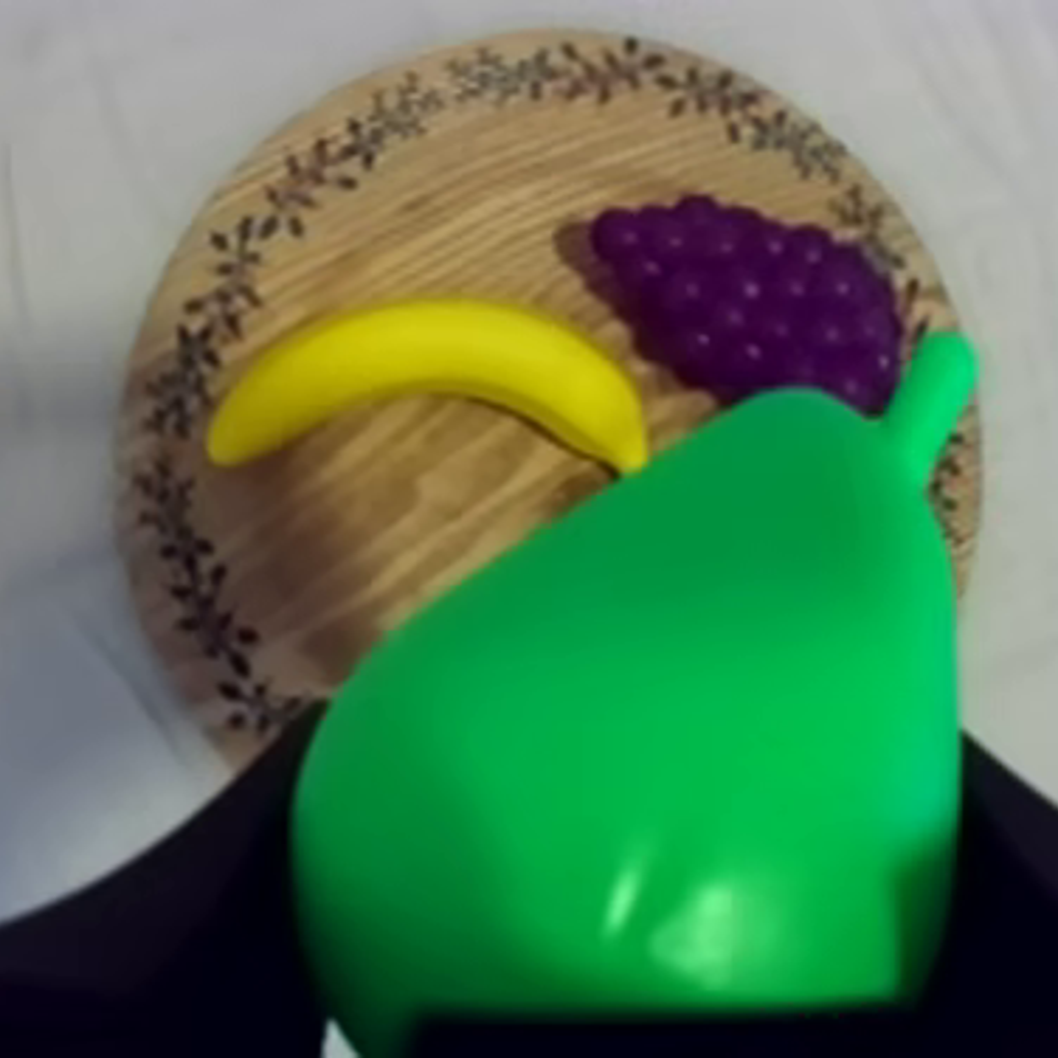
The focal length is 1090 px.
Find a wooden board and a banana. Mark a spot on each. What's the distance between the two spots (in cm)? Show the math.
Wooden board: at (429, 189), depth ≈ 39.3 cm
Banana: at (482, 350), depth ≈ 37.0 cm
Offset across the image ≈ 7.1 cm
Depth offset = 39.3 - 37.0 = 2.3 cm
Straight-line distance = √(offset across the image² + depth offset²) = √(7.1² + 2.3²) = 7.5 cm
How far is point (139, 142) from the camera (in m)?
0.37
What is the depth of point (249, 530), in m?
0.38
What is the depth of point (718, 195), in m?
0.42
